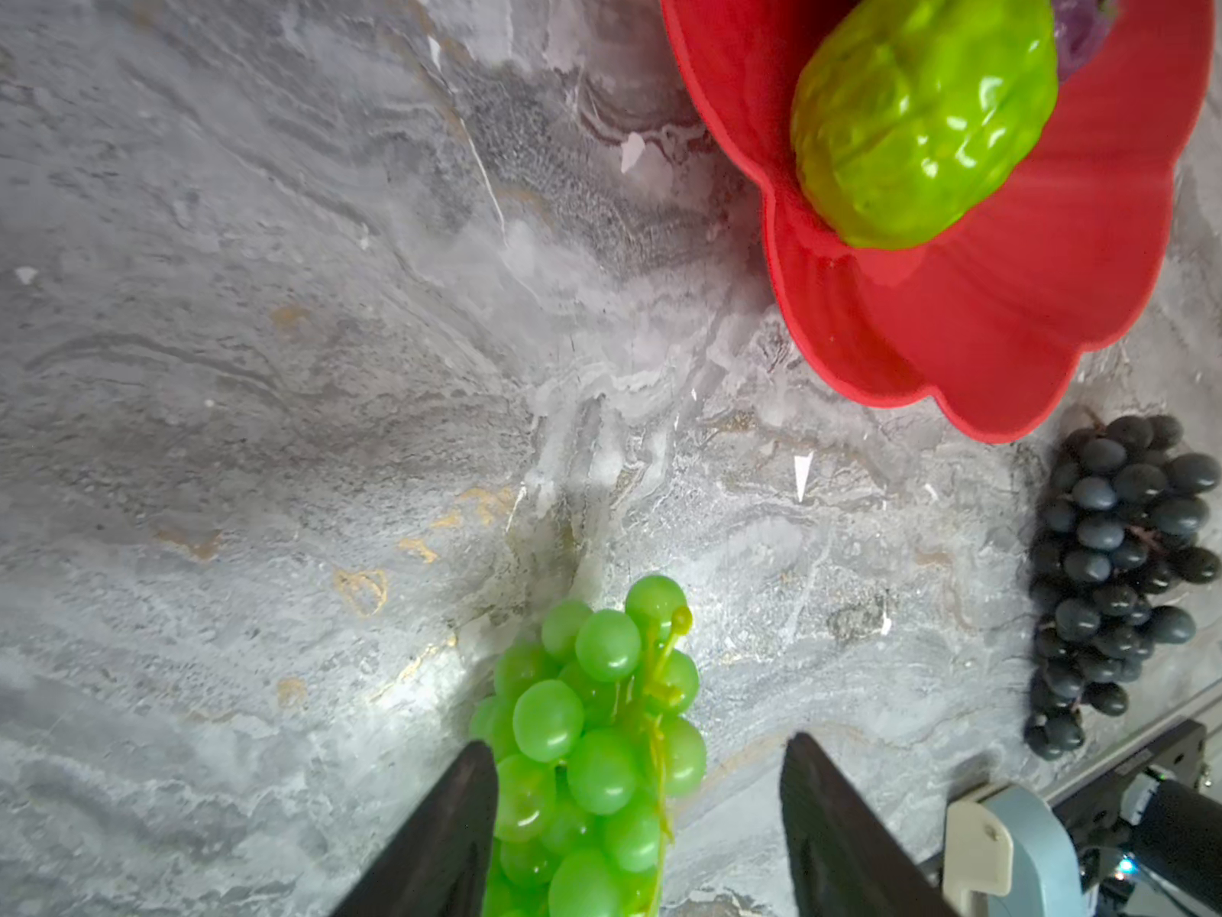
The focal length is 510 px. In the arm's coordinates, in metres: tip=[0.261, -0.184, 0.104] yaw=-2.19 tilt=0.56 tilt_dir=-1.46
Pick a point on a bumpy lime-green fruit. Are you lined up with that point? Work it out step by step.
Bumpy lime-green fruit: at (929, 84)
Going straight down, the gripper lands at: (551, 631)
Offset right in the image ≈ 0.093 m
Offset up in the image ≈ 0.140 m
Image right, in the arm's axes = (cos(yaw), sin(yaw)) = (cos(-2.19), sin(-2.19)) = (-0.580, -0.814)
Image up, in the arm's axes = (-sin(yaw), cos(yaw)) = (0.814, -0.580)
Move = offset right × image right + offset up × image up = 0.093 × (-0.580, -0.814) + 0.140 × (0.814, -0.580) = (0.060, -0.157) m
Goal = tip + move = (0.261, -0.184) + (0.060, -0.157) = (0.321, -0.341) m
Distance to move = √(0.060² + (-0.157)²) = 0.168 m
Lined up (within 0.02 m)? 0.168 ≥ 0.02, so no
